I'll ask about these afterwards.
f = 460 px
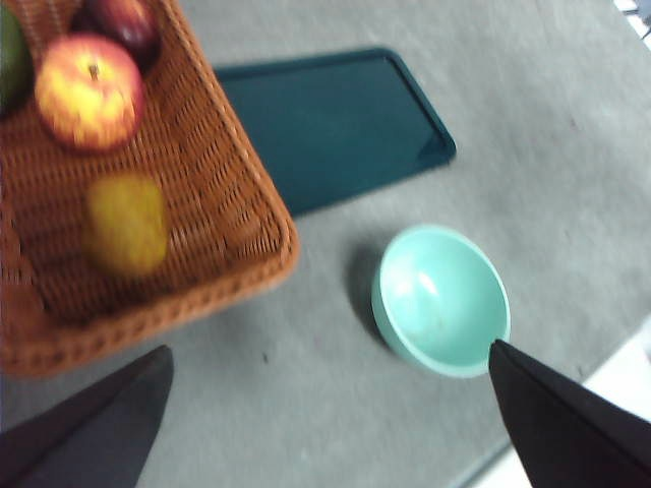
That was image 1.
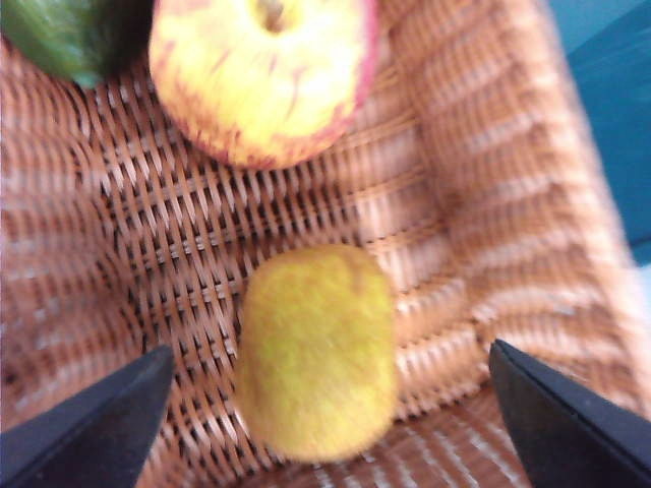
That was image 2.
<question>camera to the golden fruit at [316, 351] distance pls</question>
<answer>13.7 centimetres</answer>
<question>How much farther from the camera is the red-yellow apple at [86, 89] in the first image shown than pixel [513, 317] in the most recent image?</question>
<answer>12.1 centimetres</answer>
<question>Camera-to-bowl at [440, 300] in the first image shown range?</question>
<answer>43.1 centimetres</answer>
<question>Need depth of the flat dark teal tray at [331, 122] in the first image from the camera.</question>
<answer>47.1 centimetres</answer>
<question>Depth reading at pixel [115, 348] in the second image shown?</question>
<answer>17.0 centimetres</answer>
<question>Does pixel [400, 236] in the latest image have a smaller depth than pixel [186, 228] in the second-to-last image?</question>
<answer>yes</answer>
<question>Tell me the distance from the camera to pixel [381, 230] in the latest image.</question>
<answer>19.4 centimetres</answer>
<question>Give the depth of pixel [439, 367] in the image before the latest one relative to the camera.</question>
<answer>35.2 centimetres</answer>
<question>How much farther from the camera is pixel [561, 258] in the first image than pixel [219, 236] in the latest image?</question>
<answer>33.7 centimetres</answer>
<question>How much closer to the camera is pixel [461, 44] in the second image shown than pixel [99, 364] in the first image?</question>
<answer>13.8 centimetres</answer>
